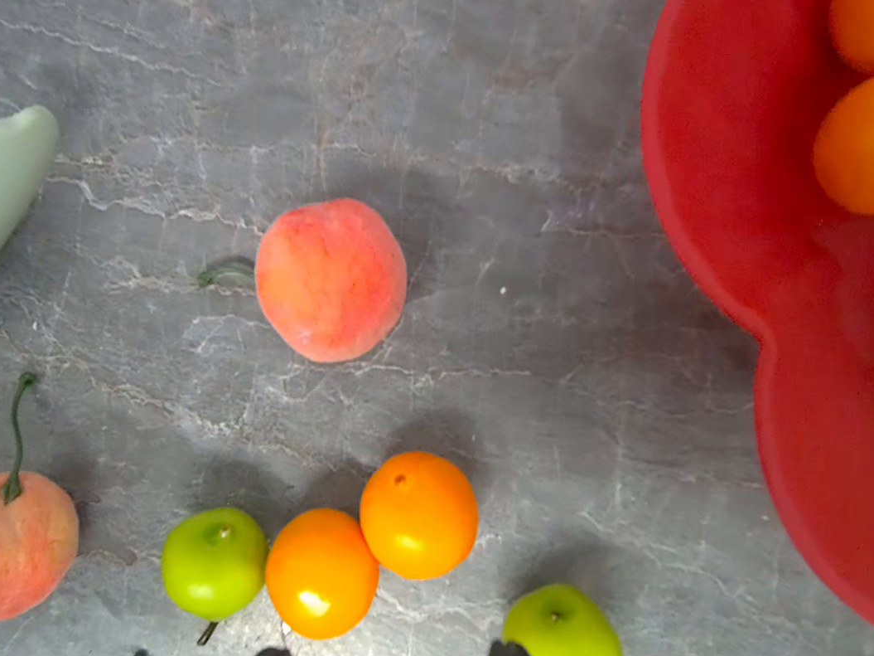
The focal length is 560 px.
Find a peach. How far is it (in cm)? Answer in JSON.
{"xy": [331, 263], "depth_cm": 13.7}
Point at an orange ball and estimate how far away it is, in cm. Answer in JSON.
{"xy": [419, 501], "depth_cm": 14.9}
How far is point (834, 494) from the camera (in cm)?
12.8
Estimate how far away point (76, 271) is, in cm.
18.4
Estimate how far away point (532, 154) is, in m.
0.17
